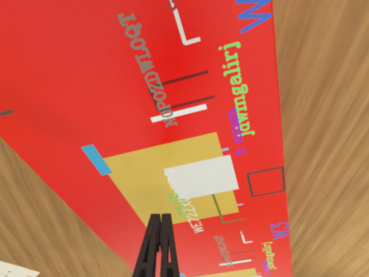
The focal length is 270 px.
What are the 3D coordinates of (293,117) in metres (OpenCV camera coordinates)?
(0.075, -0.014, 0.182)

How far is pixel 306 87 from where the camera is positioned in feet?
0.548

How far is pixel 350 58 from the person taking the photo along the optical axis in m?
0.155

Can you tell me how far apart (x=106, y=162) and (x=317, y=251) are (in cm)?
28.6

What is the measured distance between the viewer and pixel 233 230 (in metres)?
0.173

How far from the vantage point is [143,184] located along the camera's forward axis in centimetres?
14.4

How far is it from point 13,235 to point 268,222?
25.7 centimetres

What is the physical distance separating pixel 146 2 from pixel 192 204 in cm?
10.9

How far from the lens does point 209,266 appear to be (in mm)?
206

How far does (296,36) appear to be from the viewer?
0.482 feet

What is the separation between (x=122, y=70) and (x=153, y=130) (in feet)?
0.099

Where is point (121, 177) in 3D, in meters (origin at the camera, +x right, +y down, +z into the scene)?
(-0.033, 0.021, 0.140)

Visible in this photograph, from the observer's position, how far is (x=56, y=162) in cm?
13.3

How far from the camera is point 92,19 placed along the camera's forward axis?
3.55 inches

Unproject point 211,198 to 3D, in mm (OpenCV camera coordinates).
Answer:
(16, 35, 152)

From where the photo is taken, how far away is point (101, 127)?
0.119 metres
